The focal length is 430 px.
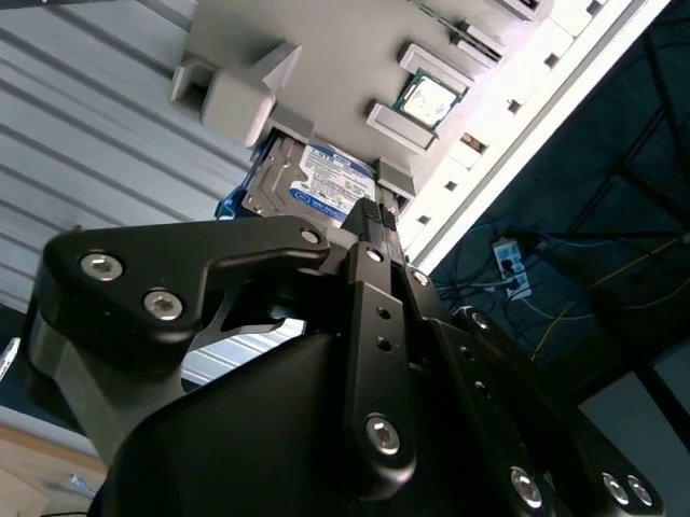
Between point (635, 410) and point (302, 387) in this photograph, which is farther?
point (635, 410)

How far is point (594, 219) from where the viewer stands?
4.097 feet

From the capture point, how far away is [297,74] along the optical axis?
32.3 cm

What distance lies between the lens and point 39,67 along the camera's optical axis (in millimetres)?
334

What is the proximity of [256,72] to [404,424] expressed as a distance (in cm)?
19.9

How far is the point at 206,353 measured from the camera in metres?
0.503

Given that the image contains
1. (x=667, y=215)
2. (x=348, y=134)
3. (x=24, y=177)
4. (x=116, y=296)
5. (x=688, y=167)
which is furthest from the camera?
(x=667, y=215)

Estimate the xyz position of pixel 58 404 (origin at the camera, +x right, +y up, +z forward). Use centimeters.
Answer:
(-5.6, -2.9, 8.3)

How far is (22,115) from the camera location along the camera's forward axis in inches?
14.00

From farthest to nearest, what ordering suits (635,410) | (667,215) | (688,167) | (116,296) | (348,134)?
(635,410) → (667,215) → (688,167) → (348,134) → (116,296)

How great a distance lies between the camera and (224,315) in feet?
0.328

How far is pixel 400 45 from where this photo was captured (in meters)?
0.308

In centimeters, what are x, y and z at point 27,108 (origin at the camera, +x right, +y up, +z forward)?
(-26.4, 12.4, 35.2)

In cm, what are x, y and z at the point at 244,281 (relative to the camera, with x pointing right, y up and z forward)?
(-2.3, -0.6, 9.9)

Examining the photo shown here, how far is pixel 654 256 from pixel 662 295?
176 mm

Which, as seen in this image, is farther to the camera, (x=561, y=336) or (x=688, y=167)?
(x=561, y=336)

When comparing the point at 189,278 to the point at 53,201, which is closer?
the point at 189,278

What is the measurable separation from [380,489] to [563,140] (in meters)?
1.269

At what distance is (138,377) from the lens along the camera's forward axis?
2.81 inches

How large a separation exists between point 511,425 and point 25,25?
0.415m

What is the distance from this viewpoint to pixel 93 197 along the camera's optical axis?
0.395 m

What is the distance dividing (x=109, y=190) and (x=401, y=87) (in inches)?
10.90

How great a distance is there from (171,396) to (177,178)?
0.346 metres
